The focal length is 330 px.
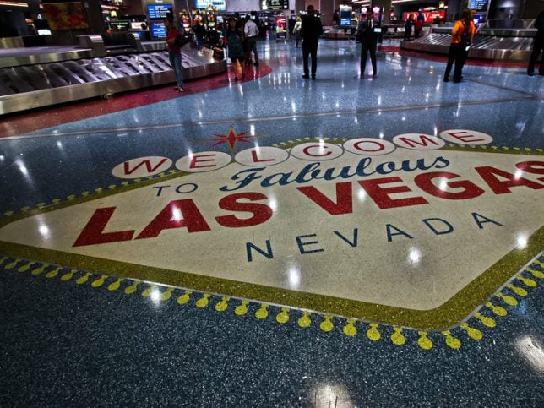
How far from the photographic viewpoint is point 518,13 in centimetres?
1829

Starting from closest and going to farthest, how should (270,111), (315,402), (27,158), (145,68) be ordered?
(315,402), (27,158), (270,111), (145,68)

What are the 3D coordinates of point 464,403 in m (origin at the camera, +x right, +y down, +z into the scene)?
(0.82, 0.85, 1.34)

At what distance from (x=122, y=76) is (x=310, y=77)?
518 centimetres

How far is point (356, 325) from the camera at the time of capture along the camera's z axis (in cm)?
174

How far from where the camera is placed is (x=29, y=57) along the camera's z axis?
795 centimetres

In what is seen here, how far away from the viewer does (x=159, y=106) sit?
23.8 feet

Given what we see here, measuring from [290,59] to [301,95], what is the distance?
862cm

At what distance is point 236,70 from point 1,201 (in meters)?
9.72

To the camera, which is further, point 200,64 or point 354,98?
point 200,64

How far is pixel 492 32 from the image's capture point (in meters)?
14.1

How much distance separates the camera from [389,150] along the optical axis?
4.03m

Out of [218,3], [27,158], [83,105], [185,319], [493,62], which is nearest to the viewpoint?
[185,319]

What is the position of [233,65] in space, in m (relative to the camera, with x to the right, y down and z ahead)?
(-1.57, -5.86, 14.15)

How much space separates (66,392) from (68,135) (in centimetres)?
490

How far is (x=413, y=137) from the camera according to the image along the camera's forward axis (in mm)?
4486

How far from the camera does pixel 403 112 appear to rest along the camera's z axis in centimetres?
575

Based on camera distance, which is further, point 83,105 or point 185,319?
point 83,105

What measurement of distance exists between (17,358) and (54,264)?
2.58 ft

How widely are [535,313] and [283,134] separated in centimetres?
380

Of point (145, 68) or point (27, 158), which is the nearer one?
point (27, 158)

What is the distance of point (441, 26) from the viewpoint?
1744 centimetres

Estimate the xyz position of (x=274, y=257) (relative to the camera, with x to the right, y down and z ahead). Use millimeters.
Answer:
(29, 371, 2304)
